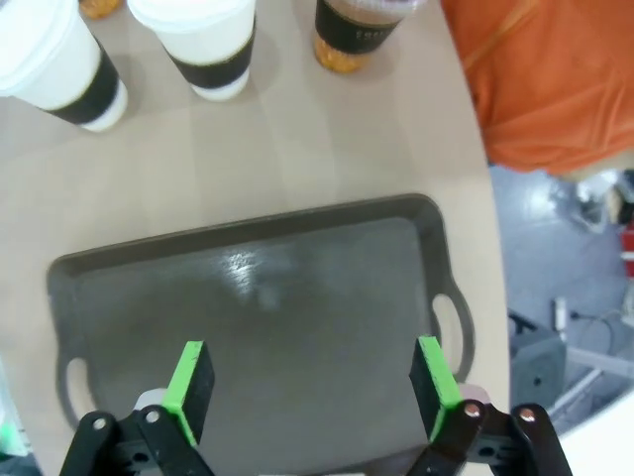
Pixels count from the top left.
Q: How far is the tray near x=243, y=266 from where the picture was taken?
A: About 32.6 centimeters
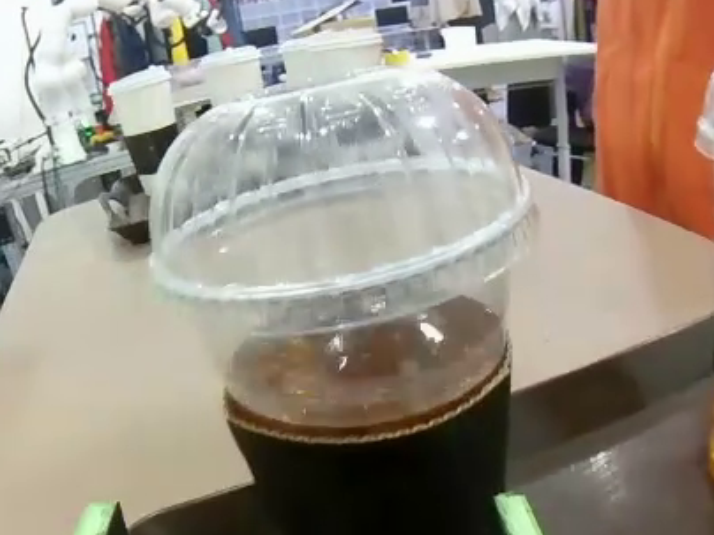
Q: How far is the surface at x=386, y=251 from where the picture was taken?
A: About 12.2 centimeters
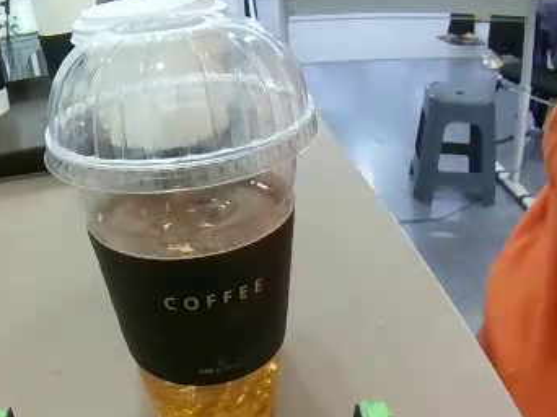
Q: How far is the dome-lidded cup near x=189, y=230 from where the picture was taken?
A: About 17.6 centimeters
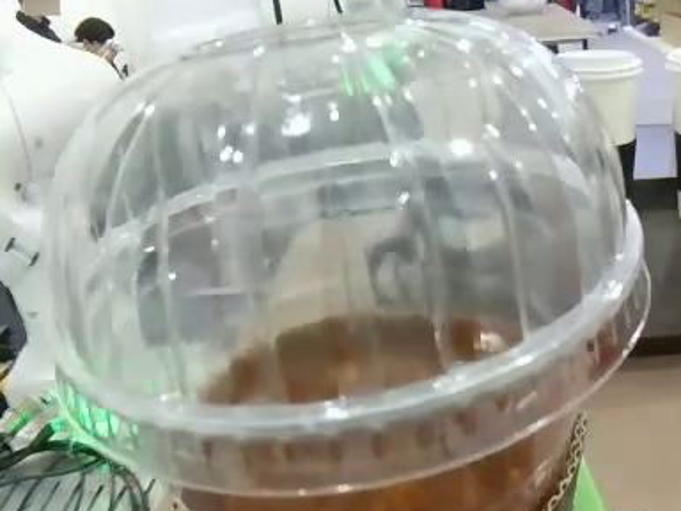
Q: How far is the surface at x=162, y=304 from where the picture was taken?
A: About 8.1 centimeters
